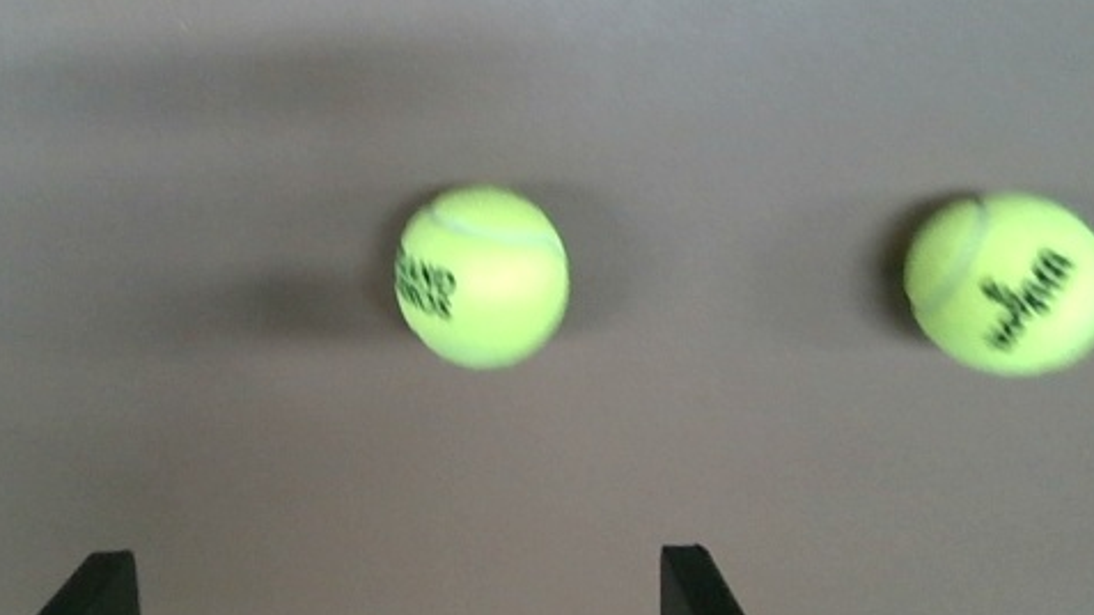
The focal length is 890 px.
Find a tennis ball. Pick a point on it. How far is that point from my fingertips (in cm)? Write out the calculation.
Where the fingertips would meet: at (400, 565), depth ≈ 16.4 cm
Tennis ball: at (482, 255), depth ≈ 31.9 cm
Forward = object depth − fingertip depth = 31.9 − 16.4 = 15.5 cm
Right of the fingertips ≈ 1.9 cm
Down from the fingertips ≈ -5.5 cm
Straight-line distance = √(forward² + right² + down²) = √(15.5² + 1.9² + (-5.5)²) = 16.6 cm
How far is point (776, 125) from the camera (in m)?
0.359
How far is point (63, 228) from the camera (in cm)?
38.0
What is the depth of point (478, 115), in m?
0.362
